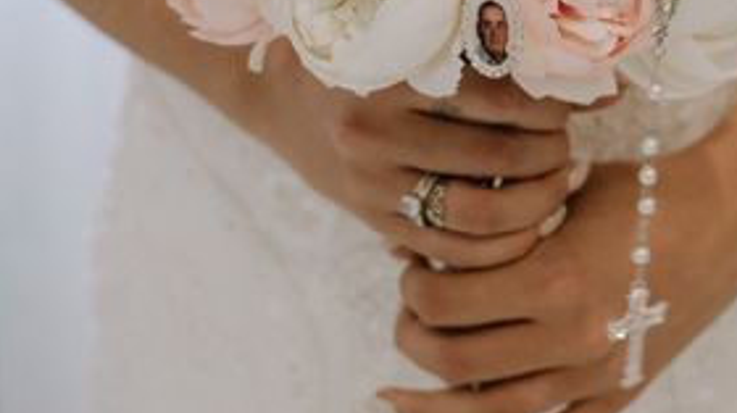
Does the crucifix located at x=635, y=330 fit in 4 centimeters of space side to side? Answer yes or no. Yes.
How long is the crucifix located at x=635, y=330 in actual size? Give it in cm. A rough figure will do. Approximately 5 centimeters.
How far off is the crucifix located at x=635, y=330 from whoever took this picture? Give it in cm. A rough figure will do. Approximately 110 centimeters.
